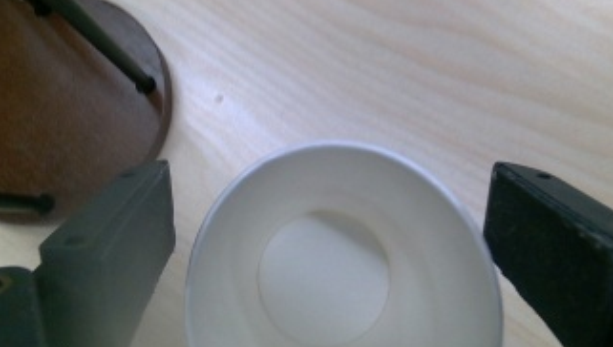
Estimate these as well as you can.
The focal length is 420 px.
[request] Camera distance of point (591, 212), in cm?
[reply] approx. 7.5 cm
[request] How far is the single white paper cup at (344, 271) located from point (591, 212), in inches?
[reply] approx. 4.2 in
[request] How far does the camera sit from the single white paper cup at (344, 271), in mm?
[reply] approx. 170 mm
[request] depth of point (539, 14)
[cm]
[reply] approx. 19.2 cm
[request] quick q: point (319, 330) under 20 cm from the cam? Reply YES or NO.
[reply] YES
